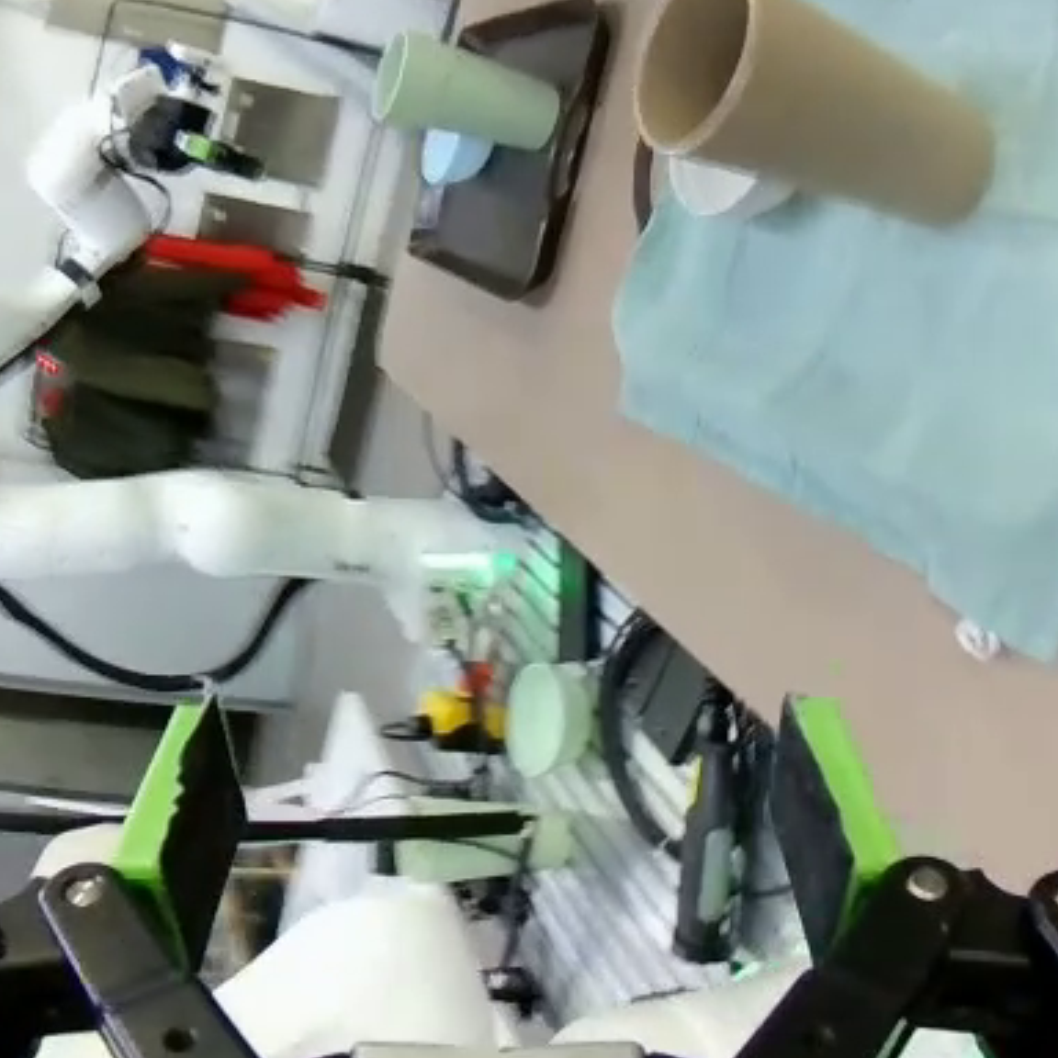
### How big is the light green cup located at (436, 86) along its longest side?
17.4 centimeters

